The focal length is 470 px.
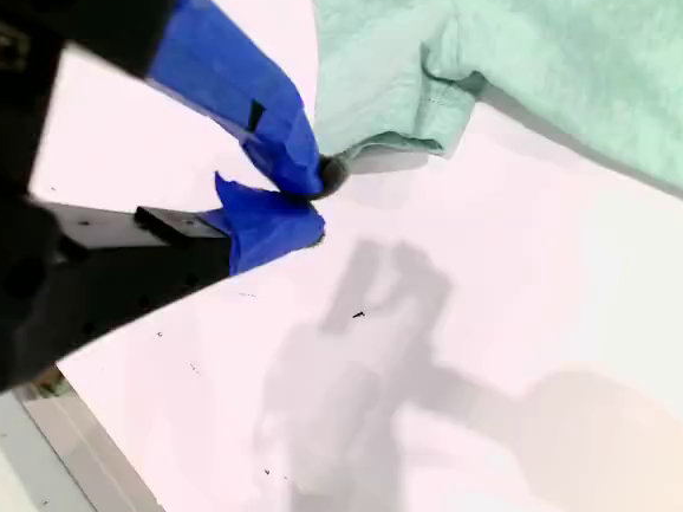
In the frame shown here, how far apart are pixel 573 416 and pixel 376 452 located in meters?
0.067

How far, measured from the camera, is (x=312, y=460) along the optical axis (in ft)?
0.587

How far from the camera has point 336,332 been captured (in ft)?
0.563

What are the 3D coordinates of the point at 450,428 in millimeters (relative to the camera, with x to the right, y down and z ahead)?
(36, 57, 154)

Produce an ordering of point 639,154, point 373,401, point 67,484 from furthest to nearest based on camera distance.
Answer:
point 67,484 > point 373,401 > point 639,154

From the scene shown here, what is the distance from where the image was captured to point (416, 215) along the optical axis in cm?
15.5

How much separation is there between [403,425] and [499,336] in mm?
47

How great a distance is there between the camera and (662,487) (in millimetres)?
128

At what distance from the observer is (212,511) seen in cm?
20.3

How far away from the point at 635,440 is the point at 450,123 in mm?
106

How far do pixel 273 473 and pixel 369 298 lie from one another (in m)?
0.085

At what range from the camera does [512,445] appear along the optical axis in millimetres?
146

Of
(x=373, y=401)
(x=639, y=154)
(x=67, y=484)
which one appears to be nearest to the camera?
(x=639, y=154)

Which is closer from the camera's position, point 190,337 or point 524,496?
point 524,496

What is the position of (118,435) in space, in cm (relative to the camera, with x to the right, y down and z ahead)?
(-11.0, 8.9, 22.7)

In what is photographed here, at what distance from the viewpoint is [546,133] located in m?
0.134

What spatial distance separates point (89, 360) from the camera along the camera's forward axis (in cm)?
23.5

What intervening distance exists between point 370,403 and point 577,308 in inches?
3.01

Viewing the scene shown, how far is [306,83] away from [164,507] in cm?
20.0

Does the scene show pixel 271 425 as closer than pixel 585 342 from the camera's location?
No

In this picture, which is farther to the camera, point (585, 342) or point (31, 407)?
point (31, 407)

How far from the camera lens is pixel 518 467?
0.476ft

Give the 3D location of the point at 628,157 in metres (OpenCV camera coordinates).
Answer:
(0.074, -0.025, 0.120)
